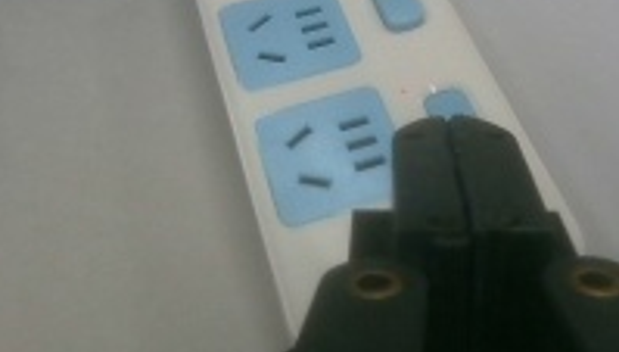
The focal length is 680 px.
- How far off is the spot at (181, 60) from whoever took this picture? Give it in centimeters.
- 22.9 cm.
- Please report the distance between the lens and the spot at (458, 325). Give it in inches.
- 3.2 in.
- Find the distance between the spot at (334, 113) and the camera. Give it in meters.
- 0.176 m.
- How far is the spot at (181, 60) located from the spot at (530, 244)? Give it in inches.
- 6.8 in.
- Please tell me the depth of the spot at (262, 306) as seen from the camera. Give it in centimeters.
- 18.4 cm.
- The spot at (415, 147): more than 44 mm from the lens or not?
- Yep.
